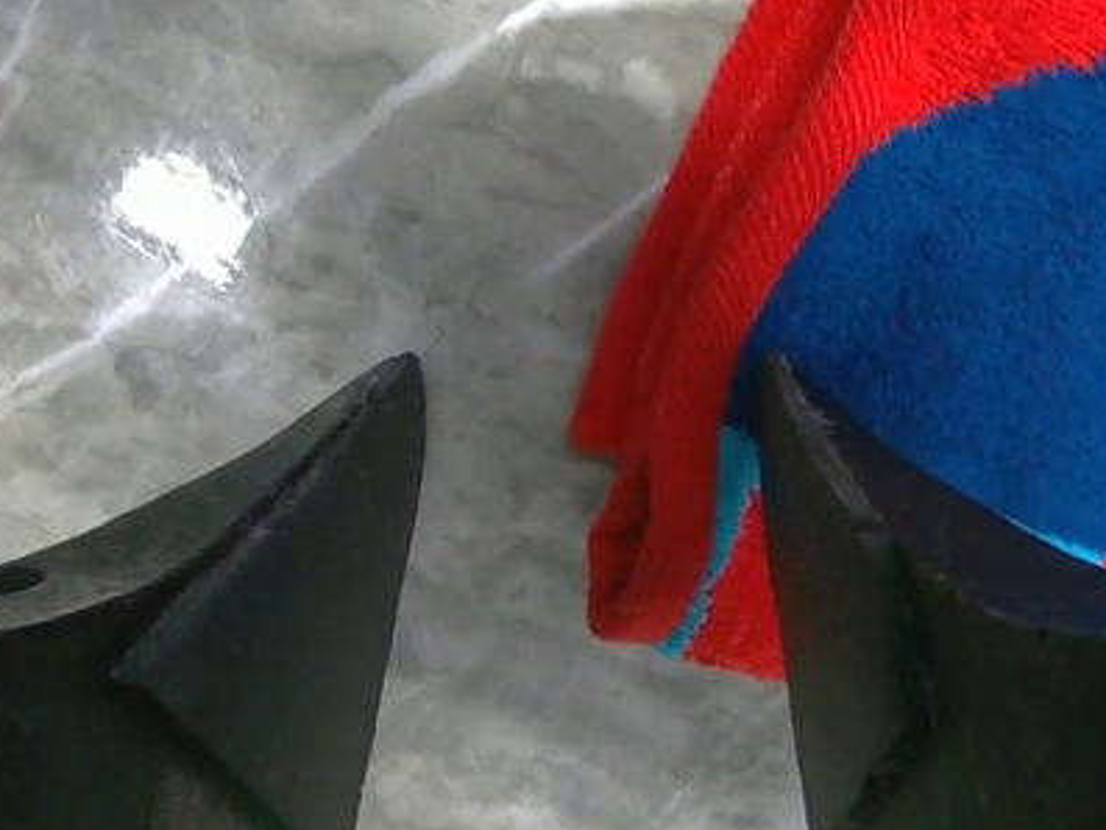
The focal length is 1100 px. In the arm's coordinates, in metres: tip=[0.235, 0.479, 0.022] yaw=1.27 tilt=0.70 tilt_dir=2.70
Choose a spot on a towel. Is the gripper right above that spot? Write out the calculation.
Towel: at (1090, 154)
Spot straight below the gripper: (584, 382)
Offset right in the picture ~ 0.066 m
Offset up in the picture ~ 0.032 m
Picture right, in the arm's axes = (cos(yaw), sin(yaw)) = (cos(1.27), sin(1.27)) = (0.296, 0.955)
Picture up, in the arm's axes = (-sin(yaw), cos(yaw)) = (-0.955, 0.296)
Move = offset right * picture right + offset up * picture up = 0.066 * (0.296, 0.955) + 0.032 * (-0.955, 0.296) = (-0.011, 0.073) m
Target = tip + move = (0.235, 0.479) + (-0.011, 0.073) = (0.224, 0.552) m
Length of the move = sqrt((-0.011)**2 + 0.073**2) = 0.074 m
Lined up (within 0.02 m)? 0.074 >= 0.02, so no
